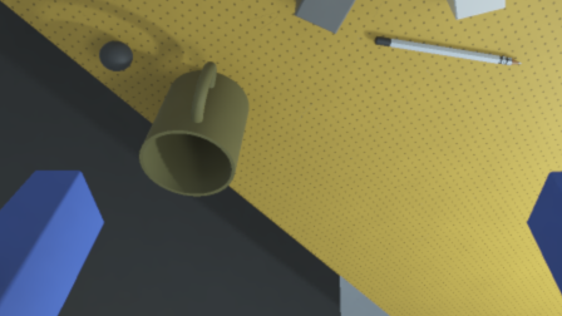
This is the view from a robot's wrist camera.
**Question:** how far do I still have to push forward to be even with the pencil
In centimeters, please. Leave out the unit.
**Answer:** 28.0

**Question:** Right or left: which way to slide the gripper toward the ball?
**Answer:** left

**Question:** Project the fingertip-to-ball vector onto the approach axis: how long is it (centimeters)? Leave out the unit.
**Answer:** 26.8

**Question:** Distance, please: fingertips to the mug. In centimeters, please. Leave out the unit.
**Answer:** 36.5

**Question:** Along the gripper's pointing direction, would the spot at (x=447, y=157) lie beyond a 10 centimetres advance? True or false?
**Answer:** True.

